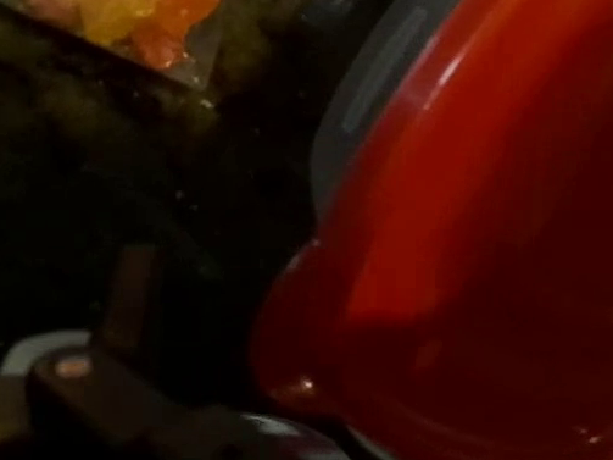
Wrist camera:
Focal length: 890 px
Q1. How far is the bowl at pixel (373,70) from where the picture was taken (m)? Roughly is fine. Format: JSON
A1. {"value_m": 0.27}

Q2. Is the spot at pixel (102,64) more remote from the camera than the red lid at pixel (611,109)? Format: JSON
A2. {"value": true}

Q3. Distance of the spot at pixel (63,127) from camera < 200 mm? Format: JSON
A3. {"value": false}

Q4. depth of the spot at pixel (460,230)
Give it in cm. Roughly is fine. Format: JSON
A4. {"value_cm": 18}

